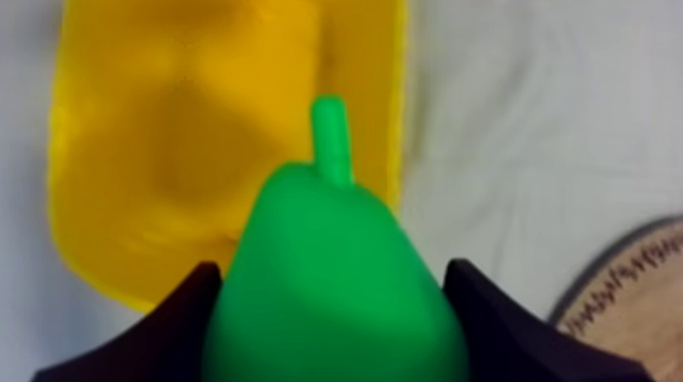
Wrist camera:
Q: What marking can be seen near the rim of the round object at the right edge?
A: It has a band of small dark zigzag-like marks running along its rim.
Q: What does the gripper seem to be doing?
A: holding a green pear-shaped object
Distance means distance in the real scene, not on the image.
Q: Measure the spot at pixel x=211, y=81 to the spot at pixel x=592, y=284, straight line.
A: 13.3 inches
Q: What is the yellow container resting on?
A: a pale cloth-like surface
